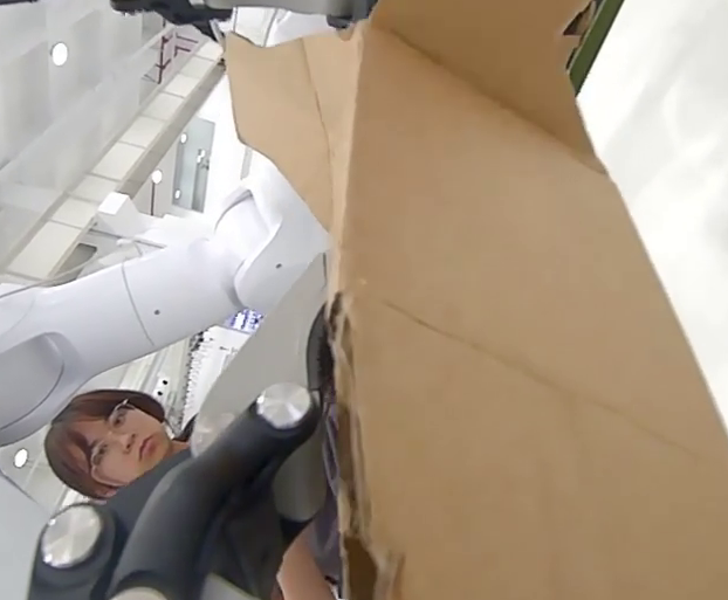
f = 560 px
### How far does the surface at column 712, row 310 lie from the point of view of this shot? (in cm) A rough figure will do.
31 cm.

### From the camera's point of view, is the surface at column 54, row 177 or the surface at column 53, row 572 farther away?
The surface at column 54, row 177.

### How much extra depth does the surface at column 718, row 342 have over the surface at column 128, row 543? (in cm) A rough figure will do.
24 cm.

### What's the camera's distance to the surface at column 172, row 164? (in cm) A rough figure will do.
600 cm.

### At what distance from the camera does the surface at column 7, row 381 appear? (in cm) A rough figure will do.
47 cm.

### What's the distance between the surface at column 712, row 310 and the surface at column 128, row 543? (in cm) A rough figure will do.
33 cm.

